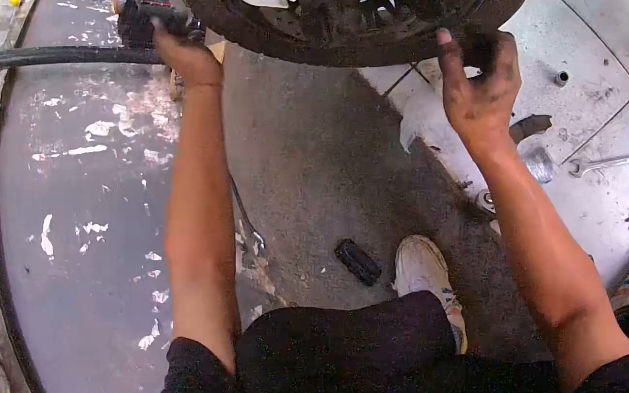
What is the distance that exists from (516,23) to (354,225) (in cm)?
50.3

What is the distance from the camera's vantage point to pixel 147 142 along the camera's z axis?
83.3 centimetres

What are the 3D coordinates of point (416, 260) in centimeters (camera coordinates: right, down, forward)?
(17.7, 11.5, 50.2)

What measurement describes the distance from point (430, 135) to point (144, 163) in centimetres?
77.4

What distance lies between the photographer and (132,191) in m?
0.718

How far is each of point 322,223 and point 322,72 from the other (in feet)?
1.082

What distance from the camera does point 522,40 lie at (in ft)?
1.166

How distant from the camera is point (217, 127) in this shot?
1.153 ft

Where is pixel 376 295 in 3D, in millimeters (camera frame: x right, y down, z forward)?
(129, 216, 615)

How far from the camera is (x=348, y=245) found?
2.079ft

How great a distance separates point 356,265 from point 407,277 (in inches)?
5.60

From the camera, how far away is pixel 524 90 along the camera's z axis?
0.372 metres

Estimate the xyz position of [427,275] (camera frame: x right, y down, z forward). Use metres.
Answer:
(0.193, 0.140, 0.486)

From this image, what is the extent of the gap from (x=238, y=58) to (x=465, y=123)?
70.7cm

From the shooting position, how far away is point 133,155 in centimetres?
78.2

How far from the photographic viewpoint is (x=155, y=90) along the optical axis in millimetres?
970

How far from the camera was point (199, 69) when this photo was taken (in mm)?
327
